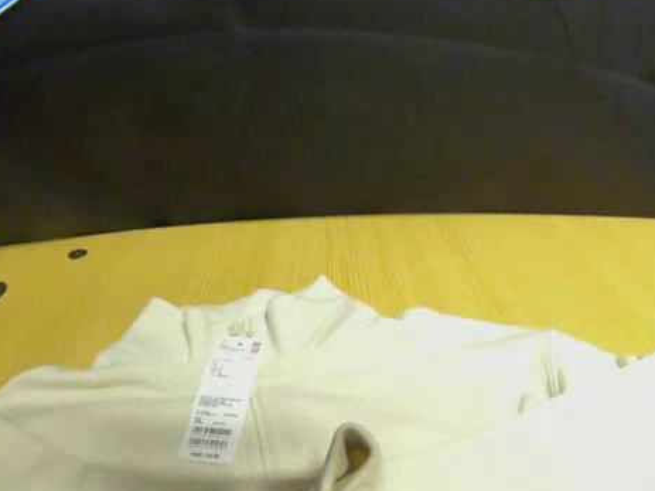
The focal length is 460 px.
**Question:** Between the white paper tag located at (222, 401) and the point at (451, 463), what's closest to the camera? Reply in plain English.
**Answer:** The white paper tag located at (222, 401) and the point at (451, 463) differ in depth, and the closer of them is the point at (451, 463).

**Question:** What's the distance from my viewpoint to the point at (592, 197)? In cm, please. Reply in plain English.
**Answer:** The z-distance from the camera to the point at (592, 197) is 49.0cm.

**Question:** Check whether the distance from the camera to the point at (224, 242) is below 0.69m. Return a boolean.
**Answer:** True

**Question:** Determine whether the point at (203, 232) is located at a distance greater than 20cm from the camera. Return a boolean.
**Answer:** True

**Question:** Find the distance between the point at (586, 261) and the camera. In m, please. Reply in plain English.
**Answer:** From where the picture was taken, the point at (586, 261) is about 0.415m away.

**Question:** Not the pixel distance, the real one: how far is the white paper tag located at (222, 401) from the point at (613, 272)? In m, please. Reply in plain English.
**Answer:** Between the white paper tag located at (222, 401) and the point at (613, 272), the distance is 0.390m.

